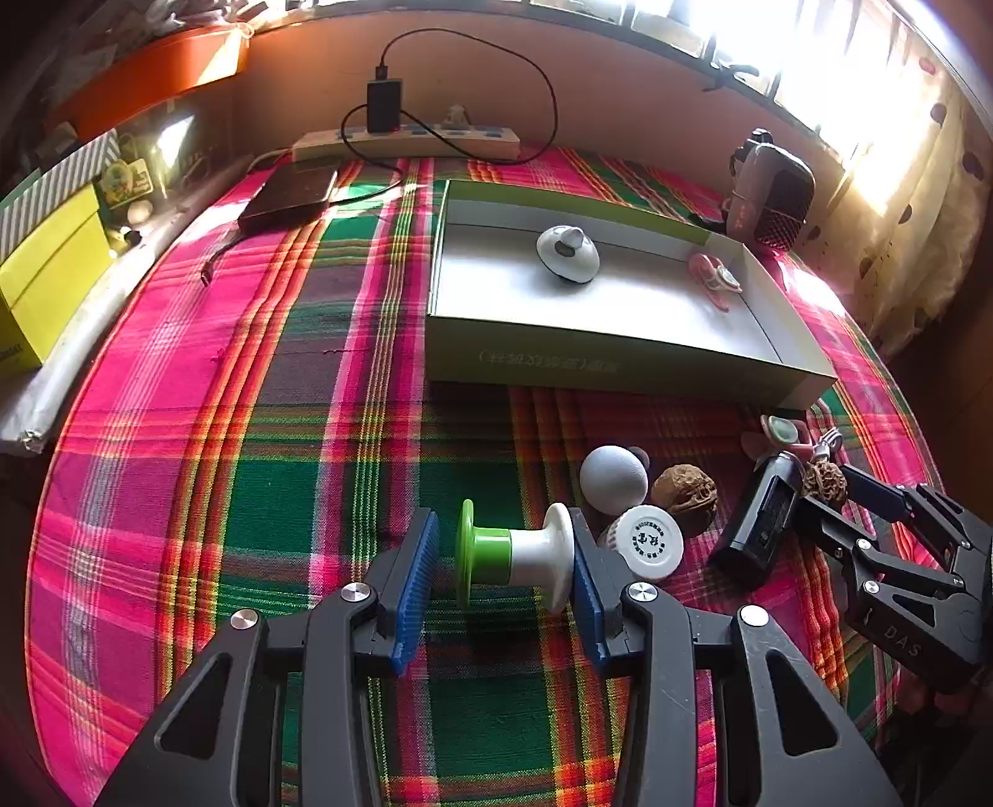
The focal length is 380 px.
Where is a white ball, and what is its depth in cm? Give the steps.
Location: (612, 475)
Edge pixels: (583, 494), (642, 463)
Size in pixels = √((642 − 583)² + (494 − 463)²) = 67 px
Actual size ≈ 2.3 cm
Distance = focal length × actual size / size in pixels = 380 × 2.3 / 67 = 13.0 cm
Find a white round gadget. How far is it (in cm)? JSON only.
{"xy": [566, 250], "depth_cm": 20.4}
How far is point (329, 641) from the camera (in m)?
0.060
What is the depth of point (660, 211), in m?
0.337
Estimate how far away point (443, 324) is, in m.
0.132
